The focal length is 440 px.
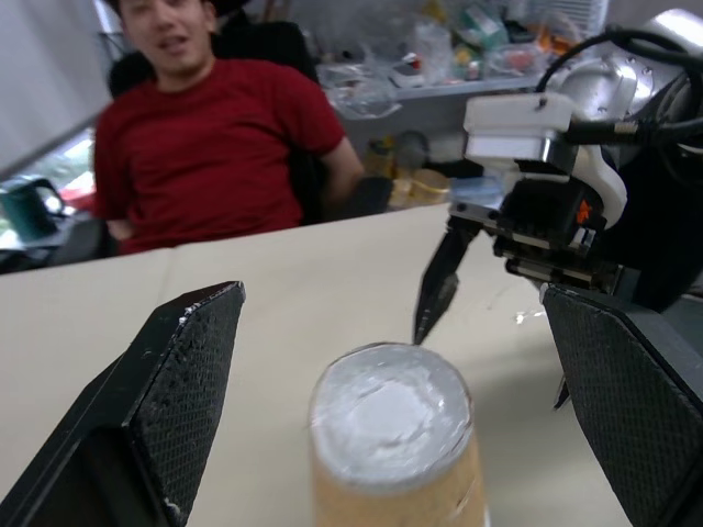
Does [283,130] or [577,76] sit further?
[283,130]

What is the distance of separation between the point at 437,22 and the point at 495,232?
4.559 ft

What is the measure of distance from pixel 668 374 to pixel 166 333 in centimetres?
7.6

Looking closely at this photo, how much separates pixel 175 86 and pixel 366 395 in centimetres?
87.4

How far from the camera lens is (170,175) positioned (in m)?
0.869

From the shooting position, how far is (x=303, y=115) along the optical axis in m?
0.906

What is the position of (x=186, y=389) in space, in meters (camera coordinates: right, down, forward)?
(-0.027, 0.020, 0.070)

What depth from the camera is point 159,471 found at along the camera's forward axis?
0.062 m

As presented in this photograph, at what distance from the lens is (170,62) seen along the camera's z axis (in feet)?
2.675

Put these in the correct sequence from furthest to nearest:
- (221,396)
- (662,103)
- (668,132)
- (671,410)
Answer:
(662,103) → (668,132) → (221,396) → (671,410)

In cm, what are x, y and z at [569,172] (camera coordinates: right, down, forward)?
(9.9, -4.2, 19.7)

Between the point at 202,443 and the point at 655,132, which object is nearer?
the point at 202,443

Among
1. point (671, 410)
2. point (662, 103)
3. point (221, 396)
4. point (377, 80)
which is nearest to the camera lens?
point (671, 410)

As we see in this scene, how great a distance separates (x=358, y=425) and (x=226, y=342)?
7.5 centimetres

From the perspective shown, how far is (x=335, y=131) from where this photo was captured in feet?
3.107

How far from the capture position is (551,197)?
216mm

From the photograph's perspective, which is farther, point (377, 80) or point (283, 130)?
point (377, 80)

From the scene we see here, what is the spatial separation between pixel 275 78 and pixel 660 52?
0.787 m

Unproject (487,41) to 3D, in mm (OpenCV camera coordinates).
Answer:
(440, -727, 1402)

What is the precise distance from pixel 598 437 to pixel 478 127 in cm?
15.1

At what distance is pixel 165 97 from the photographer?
0.856 m

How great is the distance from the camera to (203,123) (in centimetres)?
85.8

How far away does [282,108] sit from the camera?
0.896 meters
